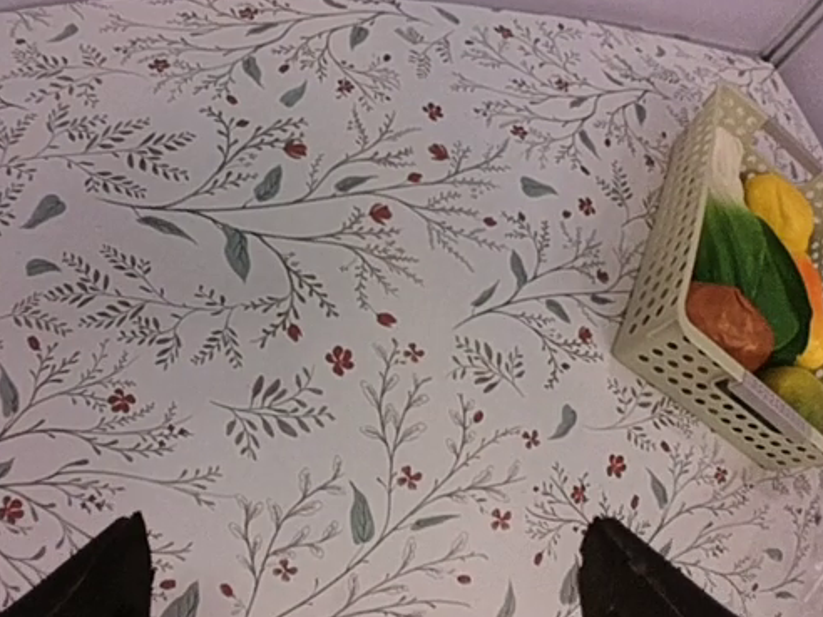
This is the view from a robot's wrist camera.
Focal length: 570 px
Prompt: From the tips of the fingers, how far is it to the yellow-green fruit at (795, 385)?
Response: Approx. 0.383 m.

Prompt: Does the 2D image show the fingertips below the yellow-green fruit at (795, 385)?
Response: Yes.

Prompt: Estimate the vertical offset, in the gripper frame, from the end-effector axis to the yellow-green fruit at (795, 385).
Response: 0.128 m down.

